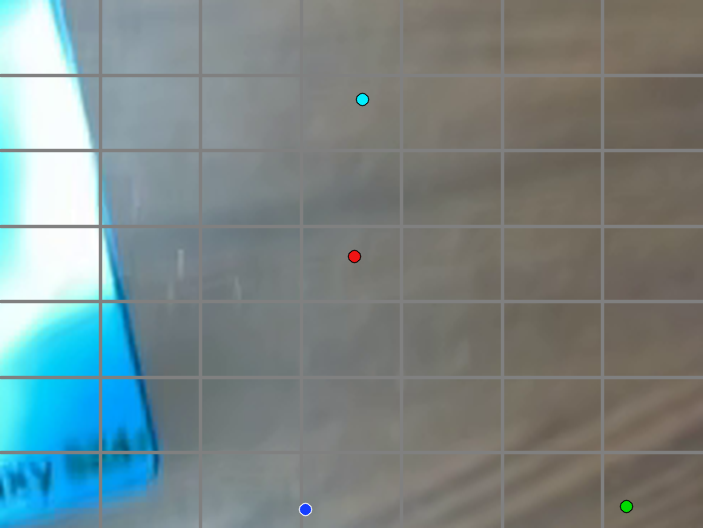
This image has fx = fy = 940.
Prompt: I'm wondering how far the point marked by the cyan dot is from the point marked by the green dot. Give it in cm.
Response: 17 centimetres

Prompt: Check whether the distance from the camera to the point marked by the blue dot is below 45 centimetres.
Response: yes

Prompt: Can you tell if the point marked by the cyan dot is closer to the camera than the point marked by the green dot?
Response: yes

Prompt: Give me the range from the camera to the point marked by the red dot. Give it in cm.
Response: 29 centimetres

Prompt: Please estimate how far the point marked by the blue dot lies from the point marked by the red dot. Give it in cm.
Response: 8 centimetres

